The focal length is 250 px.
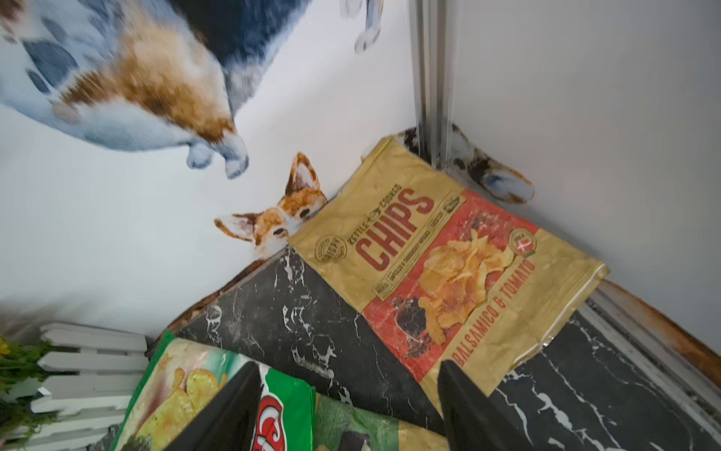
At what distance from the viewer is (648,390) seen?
21.5cm

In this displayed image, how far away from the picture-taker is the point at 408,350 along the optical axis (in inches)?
10.34

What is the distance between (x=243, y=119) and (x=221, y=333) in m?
0.277

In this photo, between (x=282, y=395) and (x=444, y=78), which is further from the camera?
(x=444, y=78)

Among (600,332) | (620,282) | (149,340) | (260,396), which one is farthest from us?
(149,340)

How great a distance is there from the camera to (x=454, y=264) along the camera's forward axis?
0.283 metres

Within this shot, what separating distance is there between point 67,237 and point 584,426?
0.517m

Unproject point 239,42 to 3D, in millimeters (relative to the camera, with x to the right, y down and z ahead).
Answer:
(-97, -152, 221)

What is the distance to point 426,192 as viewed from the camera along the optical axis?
0.332 metres

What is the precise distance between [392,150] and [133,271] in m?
0.379

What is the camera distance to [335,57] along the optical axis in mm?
268

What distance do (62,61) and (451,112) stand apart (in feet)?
1.263

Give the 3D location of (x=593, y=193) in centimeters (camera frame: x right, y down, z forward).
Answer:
(23.8, -3.2, 24.5)

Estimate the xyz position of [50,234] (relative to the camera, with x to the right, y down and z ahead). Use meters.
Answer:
(-0.297, 0.005, 0.249)

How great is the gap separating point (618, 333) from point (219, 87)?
1.479 feet

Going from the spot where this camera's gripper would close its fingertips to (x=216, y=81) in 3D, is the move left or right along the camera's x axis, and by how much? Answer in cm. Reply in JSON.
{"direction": "left", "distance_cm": 12.4}

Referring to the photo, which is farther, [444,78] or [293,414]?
[444,78]

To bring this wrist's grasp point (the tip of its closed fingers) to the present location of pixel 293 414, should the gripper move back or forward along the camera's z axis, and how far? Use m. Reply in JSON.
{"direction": "forward", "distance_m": 0.161}

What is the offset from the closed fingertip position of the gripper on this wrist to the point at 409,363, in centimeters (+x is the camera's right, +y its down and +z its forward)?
(6.1, 8.1, 16.7)

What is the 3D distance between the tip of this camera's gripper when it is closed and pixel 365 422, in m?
0.209

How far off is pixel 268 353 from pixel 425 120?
371 millimetres

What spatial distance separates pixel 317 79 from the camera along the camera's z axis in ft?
0.901

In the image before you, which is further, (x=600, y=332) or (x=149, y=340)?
(x=149, y=340)

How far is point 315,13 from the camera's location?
233 millimetres

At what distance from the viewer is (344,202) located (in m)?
0.373

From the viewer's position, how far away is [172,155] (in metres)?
0.256

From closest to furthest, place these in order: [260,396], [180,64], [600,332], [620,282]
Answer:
[260,396], [180,64], [600,332], [620,282]
